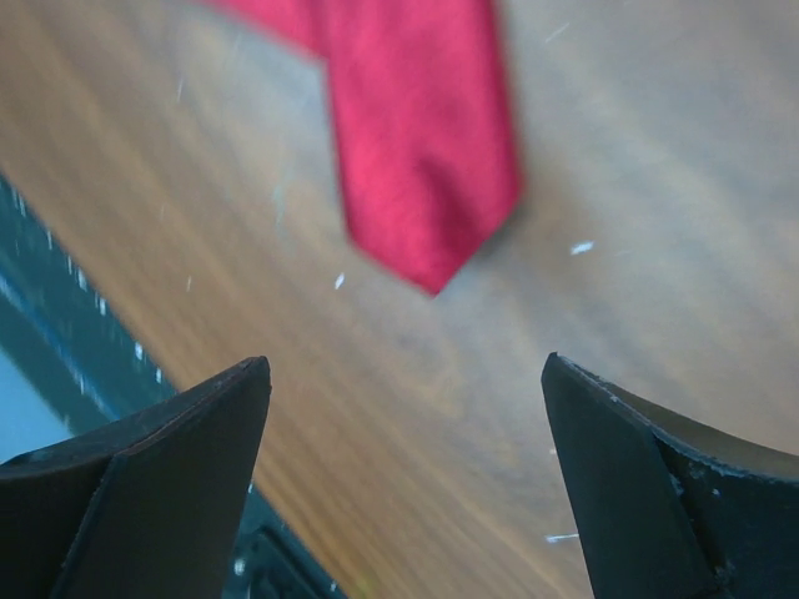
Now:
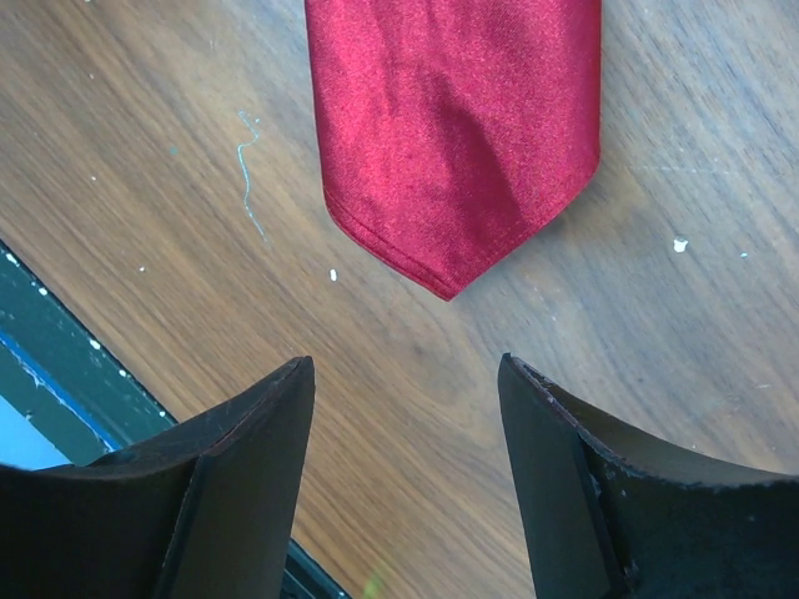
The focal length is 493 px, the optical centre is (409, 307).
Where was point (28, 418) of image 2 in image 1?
[65, 423]
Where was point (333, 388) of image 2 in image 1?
[334, 377]
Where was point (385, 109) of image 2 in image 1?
[381, 157]
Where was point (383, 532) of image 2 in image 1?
[372, 514]
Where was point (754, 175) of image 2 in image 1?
[623, 198]
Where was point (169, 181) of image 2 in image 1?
[220, 213]
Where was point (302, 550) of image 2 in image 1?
[297, 541]
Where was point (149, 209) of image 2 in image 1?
[202, 234]
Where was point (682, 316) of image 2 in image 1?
[591, 300]
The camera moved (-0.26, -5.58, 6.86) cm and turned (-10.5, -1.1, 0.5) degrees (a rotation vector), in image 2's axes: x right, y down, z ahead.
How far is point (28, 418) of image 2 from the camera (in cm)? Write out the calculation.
In image 1: (65, 423)
Lens distortion: small
Without the rotation = (65, 423) rotated by (10.5, 1.1, -0.5) degrees = (88, 333)
Shift in y = 333 - 418 = -85 px
Pixels from centre = 333 - 307 = 26 px
Depth = (focal length * move down - pixels from centre * move ahead) / shift = (493 * (-5.58) - 26 * 6.86) / (-85) = (-2750.94 - 178.36) / (-85) = -2929.3 / (-85) = 34.5 cm
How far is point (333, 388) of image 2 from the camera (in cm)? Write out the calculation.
In image 1: (334, 377)
Lens distortion: small
Without the rotation = (334, 377) rotated by (10.5, 1.1, -0.5) degrees = (345, 287)
Shift in y = 287 - 388 = -101 px
Pixels from centre = 287 - 307 = -20 px
Depth = (focal length * move down - pixels from centre * move ahead) / shift = (493 * (-5.58) - (-20) * 6.86) / (-101) = (-2750.94 - (-137.2)) / (-101) = -2613.74 / (-101) = 25.9 cm
